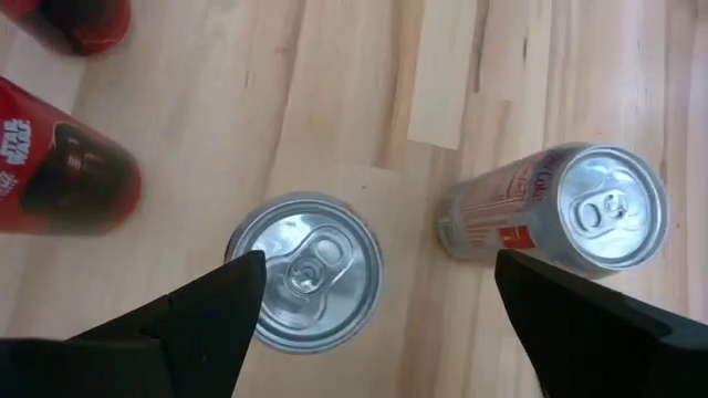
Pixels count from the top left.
Q1. What would it take, sideways and vertically, for the arm to point at the silver-topped can at x=303, y=274 in m?
A1. 0.027 metres to the left / 0.013 metres down

Q2. Along the gripper's pointing direction, how far is the fingertip plane from the silver-topped can at x=303, y=274 in m?
A2. about 0.014 metres

